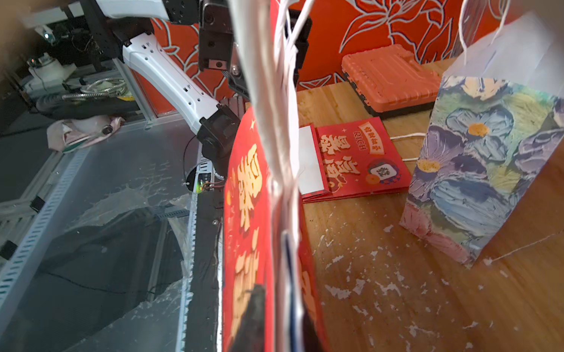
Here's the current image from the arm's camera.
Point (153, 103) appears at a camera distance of 77 cm.
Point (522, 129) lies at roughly 25 cm from the camera.
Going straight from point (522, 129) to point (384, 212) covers 25 cm.
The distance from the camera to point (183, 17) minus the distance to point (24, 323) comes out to -8 cm.
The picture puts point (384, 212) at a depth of 48 cm.
